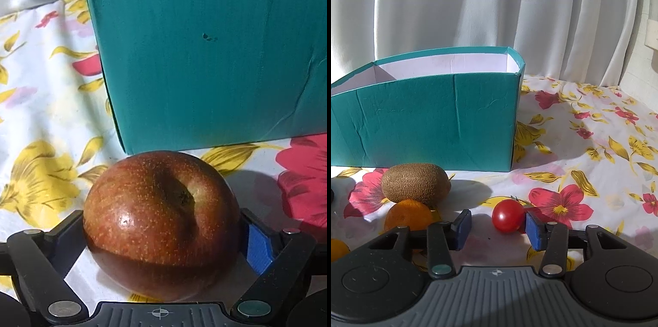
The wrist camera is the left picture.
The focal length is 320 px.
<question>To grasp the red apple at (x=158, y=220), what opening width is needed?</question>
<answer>5.6 centimeters.</answer>
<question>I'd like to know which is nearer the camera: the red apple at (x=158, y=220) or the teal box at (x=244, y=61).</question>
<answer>The red apple.</answer>
